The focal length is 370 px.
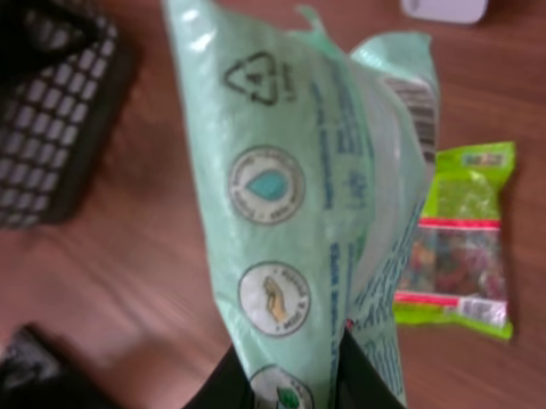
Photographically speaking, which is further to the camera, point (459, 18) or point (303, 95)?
point (459, 18)

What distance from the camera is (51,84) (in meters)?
0.504

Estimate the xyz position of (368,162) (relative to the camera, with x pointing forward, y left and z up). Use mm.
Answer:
(79, -21, 9)

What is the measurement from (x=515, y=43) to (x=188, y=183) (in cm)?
42.0

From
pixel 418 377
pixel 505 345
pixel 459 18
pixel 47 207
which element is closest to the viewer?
pixel 505 345

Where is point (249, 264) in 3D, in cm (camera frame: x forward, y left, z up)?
(6.6, 0.4, -1.1)

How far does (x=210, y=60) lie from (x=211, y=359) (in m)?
0.431

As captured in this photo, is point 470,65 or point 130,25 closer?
point 470,65

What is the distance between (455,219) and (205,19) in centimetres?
34.6

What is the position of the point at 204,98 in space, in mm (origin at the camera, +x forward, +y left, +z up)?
(67, 12, 19)

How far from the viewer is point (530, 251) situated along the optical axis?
327 millimetres

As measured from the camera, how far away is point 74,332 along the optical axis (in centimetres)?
53.7

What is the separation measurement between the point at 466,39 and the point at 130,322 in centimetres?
53.7

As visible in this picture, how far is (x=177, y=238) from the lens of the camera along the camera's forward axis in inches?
19.55

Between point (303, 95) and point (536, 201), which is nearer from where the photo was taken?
point (303, 95)

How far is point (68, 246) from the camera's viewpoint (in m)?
0.577

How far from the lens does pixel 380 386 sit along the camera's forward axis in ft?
0.198

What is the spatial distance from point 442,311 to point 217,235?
1.117ft

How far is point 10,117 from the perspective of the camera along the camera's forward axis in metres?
0.477

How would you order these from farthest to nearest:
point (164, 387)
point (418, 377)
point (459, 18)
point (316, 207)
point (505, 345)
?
point (164, 387), point (459, 18), point (418, 377), point (505, 345), point (316, 207)

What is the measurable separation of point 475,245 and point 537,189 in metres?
0.079

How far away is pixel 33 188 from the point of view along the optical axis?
53.6 cm

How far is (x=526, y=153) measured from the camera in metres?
0.345
